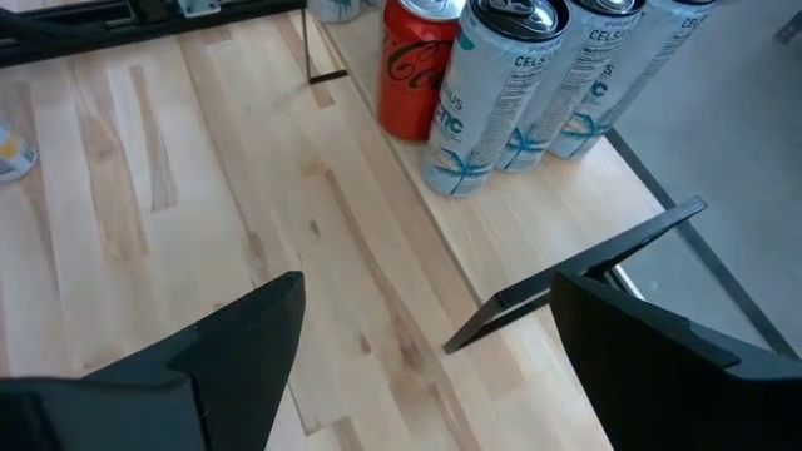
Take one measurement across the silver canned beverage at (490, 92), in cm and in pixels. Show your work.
Actual span: about 5.1 cm
Endpoints: (445, 76), (525, 106)
Span in pixels = sqrt((525 - 445)^2 + (106 - 76)^2) = 85 px
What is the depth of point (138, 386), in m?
0.05
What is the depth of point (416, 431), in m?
0.39
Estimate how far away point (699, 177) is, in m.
1.67
